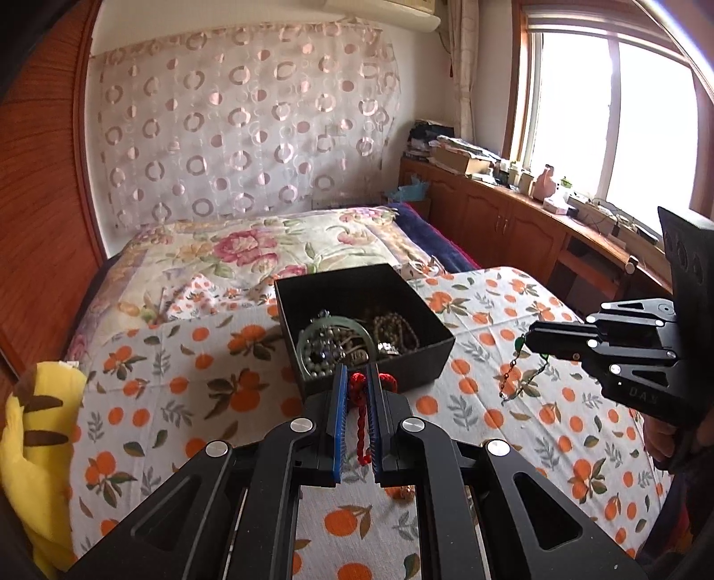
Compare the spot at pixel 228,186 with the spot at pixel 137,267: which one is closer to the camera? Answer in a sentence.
That's the spot at pixel 137,267.
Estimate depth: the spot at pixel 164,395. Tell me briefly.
202 millimeters from the camera.
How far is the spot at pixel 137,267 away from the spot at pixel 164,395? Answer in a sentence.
It's about 889 millimeters.
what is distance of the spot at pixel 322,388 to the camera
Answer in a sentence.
It's roughly 183 millimeters from the lens.
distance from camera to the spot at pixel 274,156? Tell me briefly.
1698 millimeters.
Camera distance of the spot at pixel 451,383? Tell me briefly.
Approximately 244 millimeters.
